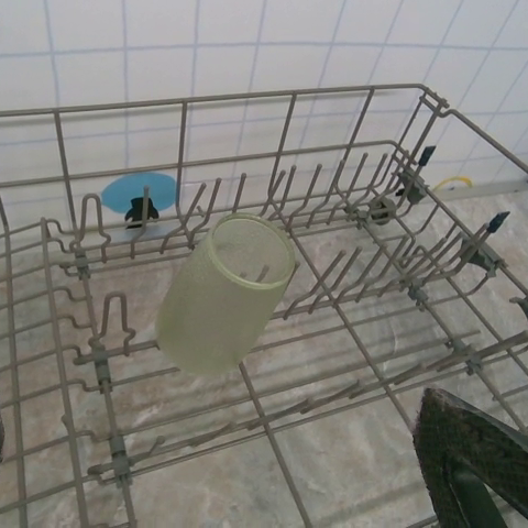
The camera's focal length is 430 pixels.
Q1. Splitting the photo down the middle, which half would be safe to throw away if the part of the dish rack located at x=183, y=111 is needed, left or right?
A1. right

Q2. In photo terms, if a rope tied to the dish rack located at x=183, y=111 is pulled leftwards, does the dish rack located at x=183, y=111 move away from the centre or toward the centre?
A2. away from the centre

